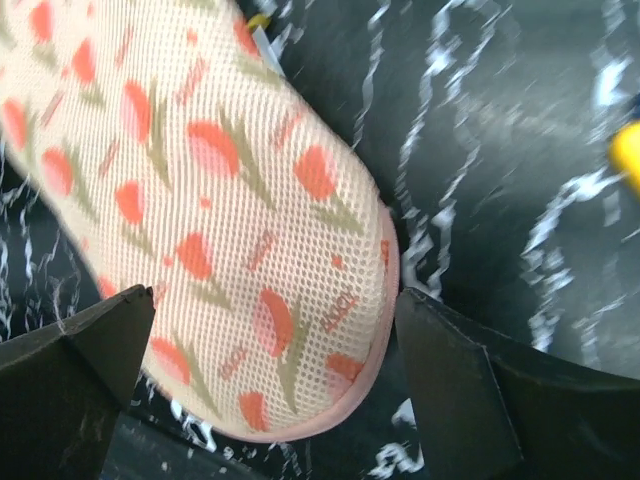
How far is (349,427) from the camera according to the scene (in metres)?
0.23

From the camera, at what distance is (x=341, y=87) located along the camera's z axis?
0.701 ft

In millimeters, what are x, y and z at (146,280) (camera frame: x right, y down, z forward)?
(-89, 21, 216)

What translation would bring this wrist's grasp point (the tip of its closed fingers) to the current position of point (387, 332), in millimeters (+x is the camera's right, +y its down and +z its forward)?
(44, 18, 26)

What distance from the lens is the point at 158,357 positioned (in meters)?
0.22

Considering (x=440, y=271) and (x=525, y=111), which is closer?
(x=525, y=111)

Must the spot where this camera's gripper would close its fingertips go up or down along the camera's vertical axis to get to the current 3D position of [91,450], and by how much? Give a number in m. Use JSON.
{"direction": "down", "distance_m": 0.031}

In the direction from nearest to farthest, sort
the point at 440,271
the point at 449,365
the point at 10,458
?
the point at 10,458 → the point at 449,365 → the point at 440,271

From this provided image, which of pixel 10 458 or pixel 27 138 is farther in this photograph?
pixel 27 138

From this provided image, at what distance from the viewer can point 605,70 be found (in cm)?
17.3

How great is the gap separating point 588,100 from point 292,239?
129 millimetres

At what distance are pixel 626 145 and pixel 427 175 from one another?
0.07 m

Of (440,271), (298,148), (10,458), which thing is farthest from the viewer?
(440,271)

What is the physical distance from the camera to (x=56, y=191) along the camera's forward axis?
0.23 m

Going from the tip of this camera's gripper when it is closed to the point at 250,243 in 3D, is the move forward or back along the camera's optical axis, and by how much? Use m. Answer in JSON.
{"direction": "forward", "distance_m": 0.044}

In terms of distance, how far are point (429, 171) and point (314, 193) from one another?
0.201ft

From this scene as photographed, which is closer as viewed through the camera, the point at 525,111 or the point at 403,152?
the point at 525,111

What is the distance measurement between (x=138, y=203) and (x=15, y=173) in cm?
19.1

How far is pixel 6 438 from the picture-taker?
6.9 centimetres

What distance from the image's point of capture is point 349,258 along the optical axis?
172 millimetres

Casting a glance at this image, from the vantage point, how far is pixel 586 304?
184 mm

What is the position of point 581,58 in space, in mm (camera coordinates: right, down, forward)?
(102, -71, 175)

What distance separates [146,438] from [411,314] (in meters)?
0.26

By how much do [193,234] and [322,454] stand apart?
0.473 feet

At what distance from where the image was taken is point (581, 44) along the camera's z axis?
17.4 cm

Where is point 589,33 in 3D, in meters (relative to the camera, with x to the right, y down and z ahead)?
(0.104, -0.080, 0.173)

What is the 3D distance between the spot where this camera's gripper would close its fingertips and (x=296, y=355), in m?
0.05
